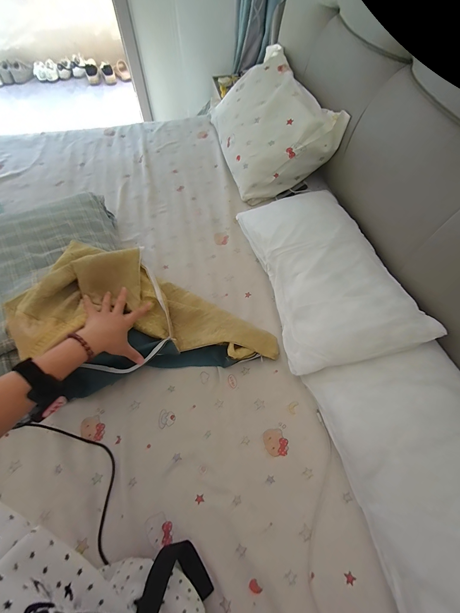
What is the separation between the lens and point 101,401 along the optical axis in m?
0.585

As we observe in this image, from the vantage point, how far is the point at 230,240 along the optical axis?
82.3 centimetres

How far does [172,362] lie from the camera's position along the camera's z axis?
2.061 ft

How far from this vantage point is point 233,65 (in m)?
1.333

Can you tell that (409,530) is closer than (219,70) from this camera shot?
Yes

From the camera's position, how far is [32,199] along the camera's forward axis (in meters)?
0.895

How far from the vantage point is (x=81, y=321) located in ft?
1.600

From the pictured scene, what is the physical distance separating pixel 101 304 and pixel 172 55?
4.637ft

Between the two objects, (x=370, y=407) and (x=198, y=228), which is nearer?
(x=370, y=407)

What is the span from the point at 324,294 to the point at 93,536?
645 millimetres

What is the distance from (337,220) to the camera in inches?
27.74

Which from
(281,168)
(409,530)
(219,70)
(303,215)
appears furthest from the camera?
(219,70)

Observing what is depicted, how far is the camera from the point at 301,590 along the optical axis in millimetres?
438

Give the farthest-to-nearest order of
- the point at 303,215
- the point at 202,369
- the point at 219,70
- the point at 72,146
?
the point at 219,70, the point at 72,146, the point at 303,215, the point at 202,369

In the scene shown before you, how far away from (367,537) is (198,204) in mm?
933

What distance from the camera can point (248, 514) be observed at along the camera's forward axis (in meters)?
0.489

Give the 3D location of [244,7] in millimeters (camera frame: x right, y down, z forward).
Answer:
(63, -1279, 1142)

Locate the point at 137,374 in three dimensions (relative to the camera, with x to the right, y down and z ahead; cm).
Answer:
(-21.3, 15.9, 61.8)

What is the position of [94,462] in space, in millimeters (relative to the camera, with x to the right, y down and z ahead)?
(-268, 308, 527)

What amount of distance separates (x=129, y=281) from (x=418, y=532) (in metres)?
0.672

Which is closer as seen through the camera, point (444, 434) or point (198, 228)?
point (444, 434)

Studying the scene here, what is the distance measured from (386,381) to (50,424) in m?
0.677

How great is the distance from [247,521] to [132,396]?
33.2 centimetres
